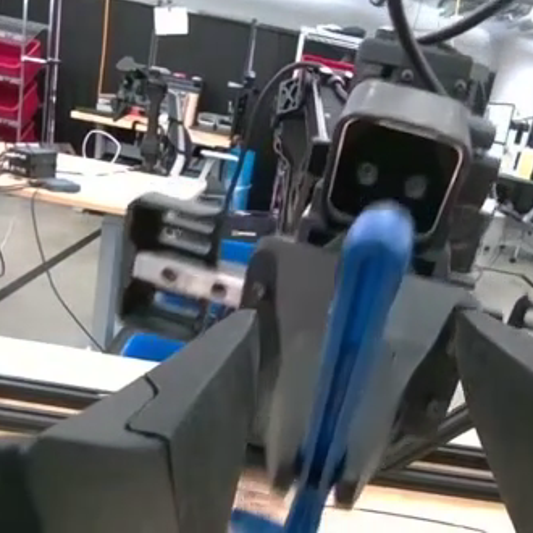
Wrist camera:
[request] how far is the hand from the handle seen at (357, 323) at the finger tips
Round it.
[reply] 2 centimetres, roughly.
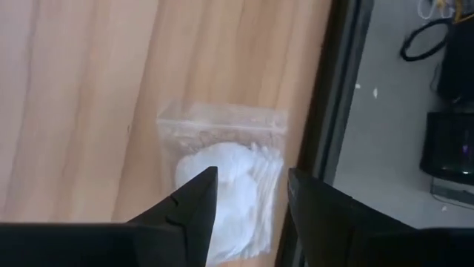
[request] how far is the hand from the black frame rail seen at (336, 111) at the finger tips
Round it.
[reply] 11 centimetres, roughly.
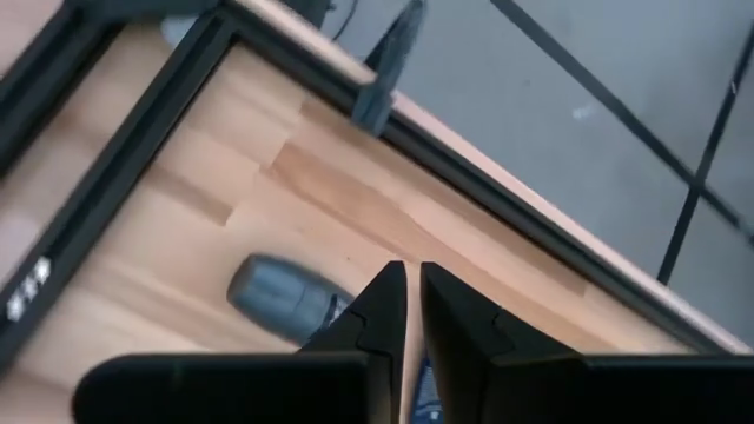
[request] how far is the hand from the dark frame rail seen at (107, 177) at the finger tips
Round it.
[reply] 19 centimetres, roughly.
